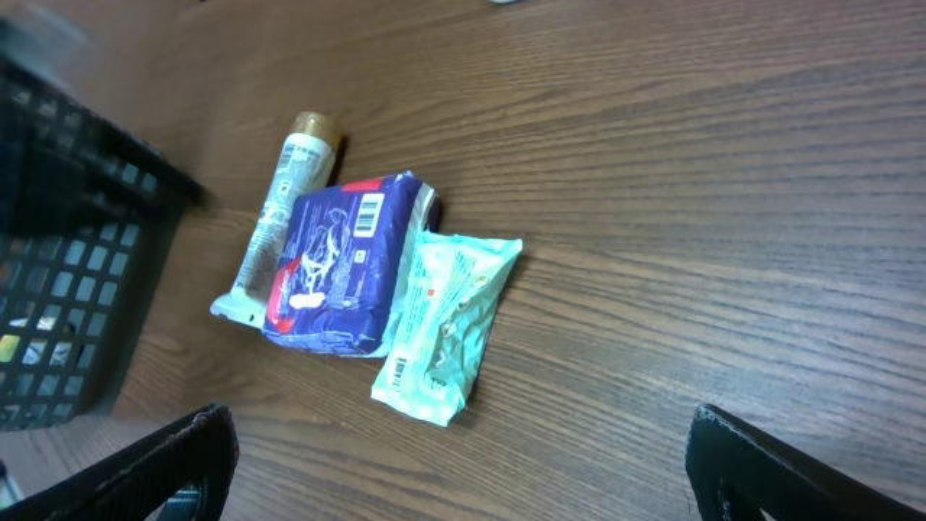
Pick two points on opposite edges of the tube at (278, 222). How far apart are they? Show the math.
Real span ~ 19.8 cm
Edge pixels: (234, 320), (327, 116)
Span in the image = sqrt((327 - 234)**2 + (320 - 116)**2) = 224 px
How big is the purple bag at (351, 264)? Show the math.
Real span ~ 12.8 cm
Edge pixels: (329, 353), (374, 179)
Span in the image = sqrt((374 - 329)**2 + (353 - 179)**2) = 180 px
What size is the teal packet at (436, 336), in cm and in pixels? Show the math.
Real span ~ 12.1 cm
Edge pixels: (409, 414), (471, 238)
Span in the image = sqrt((471 - 409)**2 + (414 - 238)**2) = 187 px
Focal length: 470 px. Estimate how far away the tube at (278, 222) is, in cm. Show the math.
Distance from the camera = focal length * real span / span in the image = 470 * 19.8 / 224 = 41.5 cm
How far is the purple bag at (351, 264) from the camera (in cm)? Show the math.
Distance from the camera = focal length * real span / span in the image = 470 * 12.8 / 180 = 33.4 cm
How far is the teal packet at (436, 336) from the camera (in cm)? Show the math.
Distance from the camera = focal length * real span / span in the image = 470 * 12.1 / 187 = 30.4 cm
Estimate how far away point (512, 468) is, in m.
0.280
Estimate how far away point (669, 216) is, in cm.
27.5
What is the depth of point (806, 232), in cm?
23.5
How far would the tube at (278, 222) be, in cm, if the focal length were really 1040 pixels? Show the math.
Distance from the camera = focal length * real span / span in the image = 1040 * 19.8 / 224 = 91.9 cm
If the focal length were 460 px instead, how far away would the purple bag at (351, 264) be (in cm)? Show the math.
Distance from the camera = focal length * real span / span in the image = 460 * 12.8 / 180 = 32.7 cm
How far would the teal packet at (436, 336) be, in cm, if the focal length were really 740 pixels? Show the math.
Distance from the camera = focal length * real span / span in the image = 740 * 12.1 / 187 = 47.9 cm
